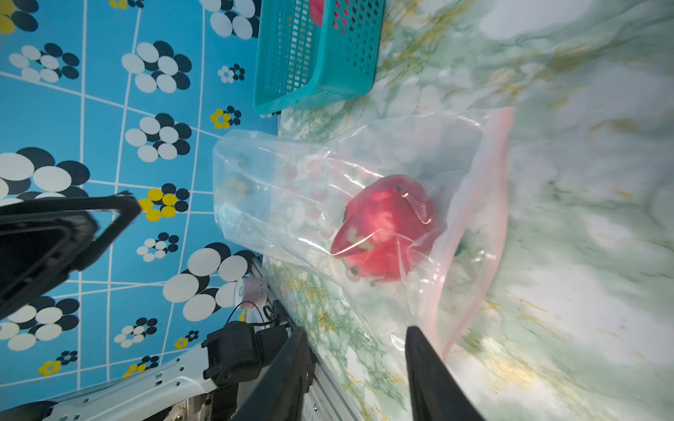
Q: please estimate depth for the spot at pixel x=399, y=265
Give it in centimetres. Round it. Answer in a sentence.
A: Looking through the camera, the spot at pixel x=399, y=265 is about 20 centimeters away.
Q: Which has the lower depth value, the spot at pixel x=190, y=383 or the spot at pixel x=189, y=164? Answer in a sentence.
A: Checking the spot at pixel x=190, y=383 against the spot at pixel x=189, y=164, the one with less depth is the spot at pixel x=190, y=383.
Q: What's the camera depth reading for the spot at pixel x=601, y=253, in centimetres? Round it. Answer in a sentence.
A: Looking through the camera, the spot at pixel x=601, y=253 is about 16 centimeters away.
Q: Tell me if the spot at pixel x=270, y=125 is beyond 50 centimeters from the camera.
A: yes
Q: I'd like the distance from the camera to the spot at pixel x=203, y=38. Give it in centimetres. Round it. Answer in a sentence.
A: The distance between the lens and the spot at pixel x=203, y=38 is 54 centimeters.
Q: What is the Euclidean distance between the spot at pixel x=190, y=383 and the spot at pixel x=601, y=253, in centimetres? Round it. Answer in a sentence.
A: The distance separating the spot at pixel x=190, y=383 and the spot at pixel x=601, y=253 is roughly 52 centimeters.
